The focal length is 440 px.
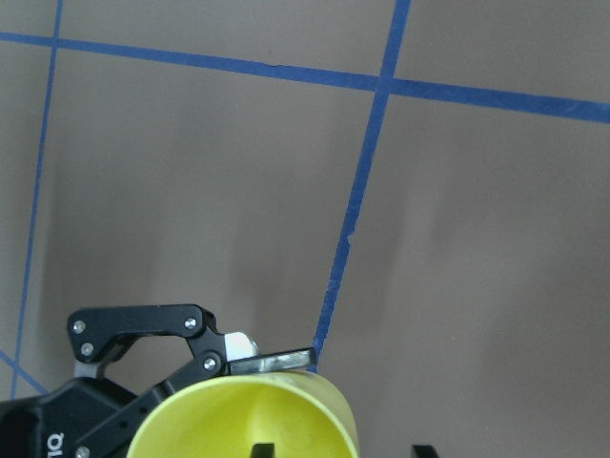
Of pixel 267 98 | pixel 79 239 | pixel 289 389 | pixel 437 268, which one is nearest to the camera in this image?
pixel 289 389

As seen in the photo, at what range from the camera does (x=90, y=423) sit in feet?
0.635

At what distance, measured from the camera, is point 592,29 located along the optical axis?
0.756ft

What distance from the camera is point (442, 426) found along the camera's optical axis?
280mm

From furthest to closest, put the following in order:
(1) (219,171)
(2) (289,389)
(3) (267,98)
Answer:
(1) (219,171)
(3) (267,98)
(2) (289,389)

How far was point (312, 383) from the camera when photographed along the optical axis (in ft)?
0.551

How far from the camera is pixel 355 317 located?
308 mm

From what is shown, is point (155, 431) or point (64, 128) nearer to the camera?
point (155, 431)

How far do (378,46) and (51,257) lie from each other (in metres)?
0.429

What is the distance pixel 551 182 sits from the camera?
24.4cm

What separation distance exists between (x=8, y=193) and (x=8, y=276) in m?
0.105

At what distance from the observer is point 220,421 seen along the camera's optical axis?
0.193 m

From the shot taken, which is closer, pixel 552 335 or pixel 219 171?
pixel 552 335

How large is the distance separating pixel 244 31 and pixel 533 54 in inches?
8.32

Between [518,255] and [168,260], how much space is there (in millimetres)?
291

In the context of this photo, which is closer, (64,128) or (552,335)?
(552,335)

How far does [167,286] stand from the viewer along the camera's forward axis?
406mm

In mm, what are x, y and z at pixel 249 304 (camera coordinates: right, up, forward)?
(-45, -63, 357)

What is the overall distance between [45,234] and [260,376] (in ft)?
1.474

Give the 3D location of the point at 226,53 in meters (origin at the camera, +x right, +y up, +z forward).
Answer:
(-0.064, 0.141, 0.358)

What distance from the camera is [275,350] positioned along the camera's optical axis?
344mm

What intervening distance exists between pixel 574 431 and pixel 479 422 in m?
0.050

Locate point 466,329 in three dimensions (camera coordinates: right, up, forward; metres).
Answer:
(0.099, -0.063, 0.270)
